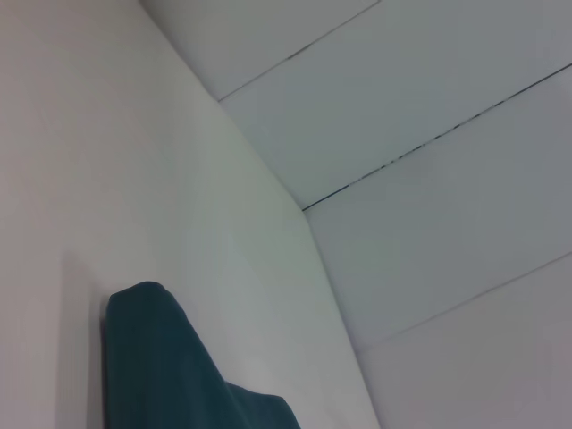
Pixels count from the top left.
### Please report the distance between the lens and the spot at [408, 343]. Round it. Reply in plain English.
1.02 meters, roughly.

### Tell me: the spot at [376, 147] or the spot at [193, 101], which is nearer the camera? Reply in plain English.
The spot at [193, 101] is closer to the camera.

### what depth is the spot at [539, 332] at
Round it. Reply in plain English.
I'd say 0.92 meters.

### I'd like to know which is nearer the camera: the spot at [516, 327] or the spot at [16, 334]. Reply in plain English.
The spot at [16, 334], by the look of it.

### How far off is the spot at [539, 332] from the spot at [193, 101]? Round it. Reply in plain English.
They're about 0.68 meters apart.

